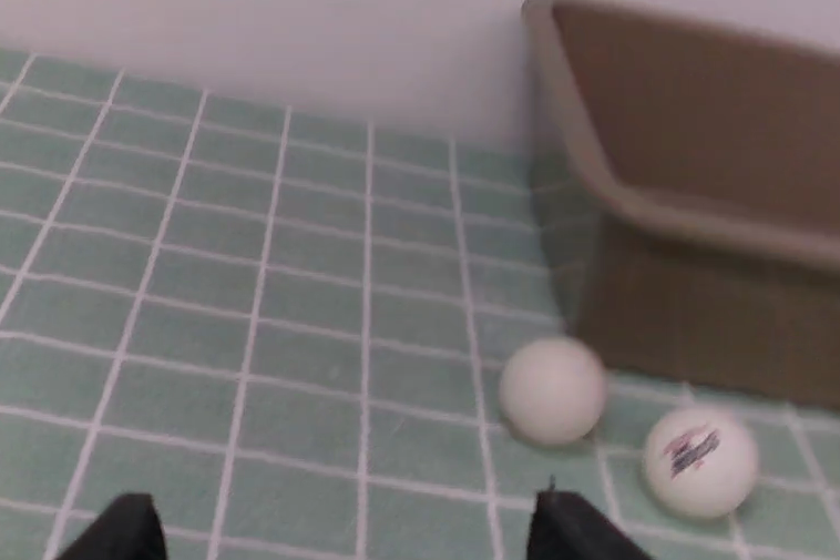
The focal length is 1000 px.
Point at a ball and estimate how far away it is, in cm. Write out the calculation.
Position in the image: (553, 374)
Edges: (552, 337), (552, 445)
Apparent size = 445 - 337 = 108 px
Real size: about 4.1 cm
Distance = focal length * real size / apparent size = 1000 * 4.1 / 108 = 38.0 cm
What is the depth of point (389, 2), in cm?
55.1
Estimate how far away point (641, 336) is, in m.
0.425
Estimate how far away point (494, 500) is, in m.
0.370
